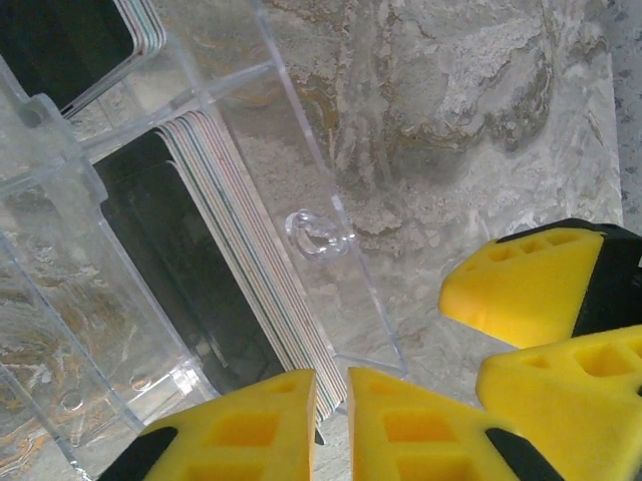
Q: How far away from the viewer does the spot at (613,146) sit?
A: Around 44.2cm.
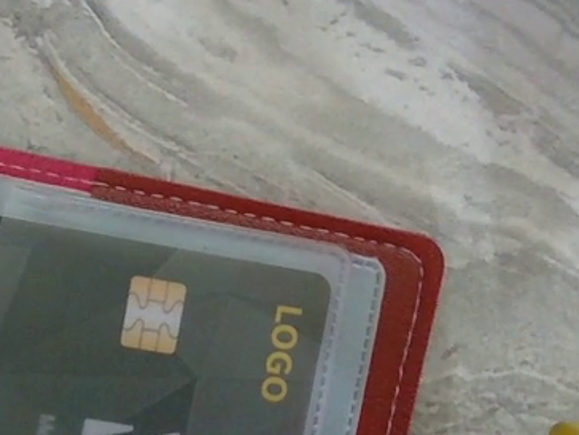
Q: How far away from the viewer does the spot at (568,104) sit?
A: Around 10.6cm.
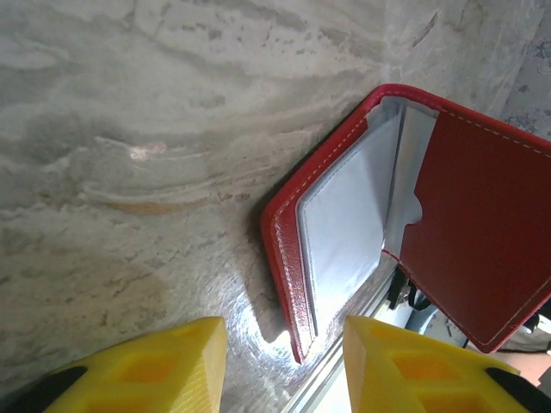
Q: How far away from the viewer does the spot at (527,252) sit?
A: Around 12.0cm.
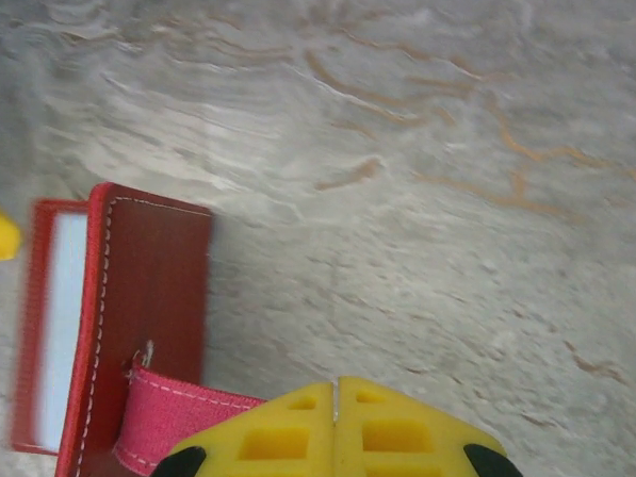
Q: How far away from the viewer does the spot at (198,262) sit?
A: Around 15.6cm.
